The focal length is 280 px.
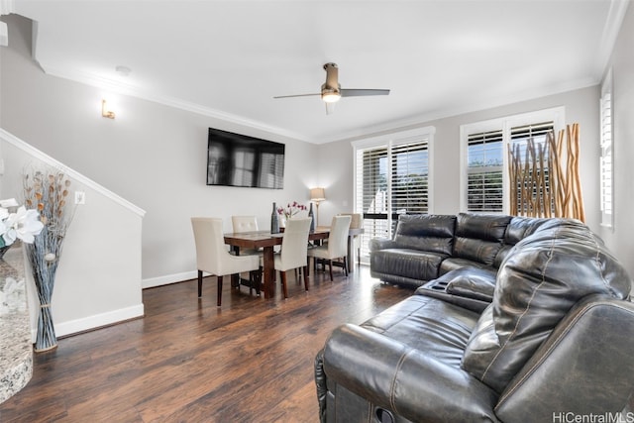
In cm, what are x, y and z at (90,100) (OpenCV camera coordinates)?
(-275, -135, 339)

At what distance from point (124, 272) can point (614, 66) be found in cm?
488

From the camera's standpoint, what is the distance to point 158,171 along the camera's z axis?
3916 millimetres

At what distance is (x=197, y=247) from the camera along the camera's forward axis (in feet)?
10.5

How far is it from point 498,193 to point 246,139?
4081 mm

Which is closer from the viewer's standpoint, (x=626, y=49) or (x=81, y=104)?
(x=626, y=49)

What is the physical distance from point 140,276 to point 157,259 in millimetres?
1186

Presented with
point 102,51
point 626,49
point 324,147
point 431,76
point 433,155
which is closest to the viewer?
point 626,49

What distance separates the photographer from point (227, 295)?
11.1 ft

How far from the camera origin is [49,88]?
3.13 meters

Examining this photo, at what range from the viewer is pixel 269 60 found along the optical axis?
2.97 meters

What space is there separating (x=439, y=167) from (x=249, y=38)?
3.43 metres

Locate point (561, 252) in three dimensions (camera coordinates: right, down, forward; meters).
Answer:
(0.68, 0.11, 0.78)

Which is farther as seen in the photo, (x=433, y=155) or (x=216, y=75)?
(x=433, y=155)

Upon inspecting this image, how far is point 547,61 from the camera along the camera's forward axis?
3010 mm

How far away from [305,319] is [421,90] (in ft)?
10.6

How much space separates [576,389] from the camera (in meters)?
0.65

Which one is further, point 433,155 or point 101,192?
point 433,155

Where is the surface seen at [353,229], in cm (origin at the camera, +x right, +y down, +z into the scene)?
(61, 30, 473)

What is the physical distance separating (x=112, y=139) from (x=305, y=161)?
11.5 feet

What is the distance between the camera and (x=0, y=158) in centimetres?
212

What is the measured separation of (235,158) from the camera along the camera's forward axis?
185 inches

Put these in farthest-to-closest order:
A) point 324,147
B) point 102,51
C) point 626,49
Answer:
point 324,147, point 102,51, point 626,49
